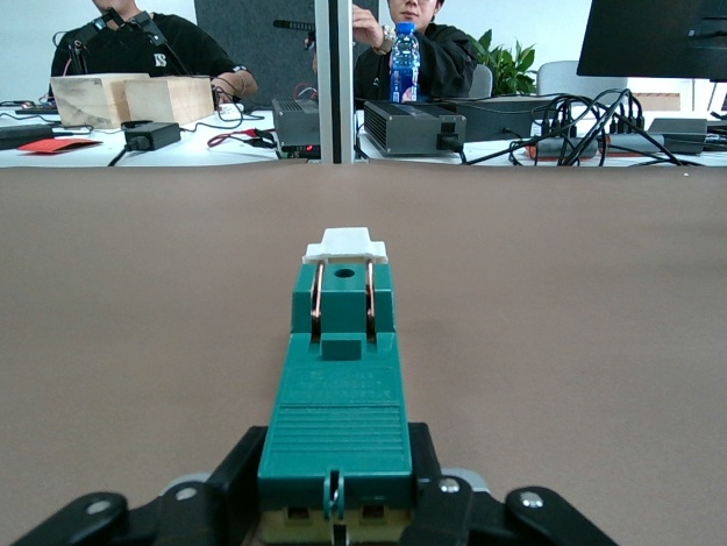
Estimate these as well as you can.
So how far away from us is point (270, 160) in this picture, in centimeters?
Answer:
It's 61.5 cm away.
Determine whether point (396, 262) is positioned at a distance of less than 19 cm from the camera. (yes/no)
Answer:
No.
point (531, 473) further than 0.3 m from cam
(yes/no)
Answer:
No.
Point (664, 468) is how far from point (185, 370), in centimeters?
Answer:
It comes to 19.4 cm.
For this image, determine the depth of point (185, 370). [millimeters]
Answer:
Around 204 mm.
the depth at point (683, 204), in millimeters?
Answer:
433 mm from the camera.
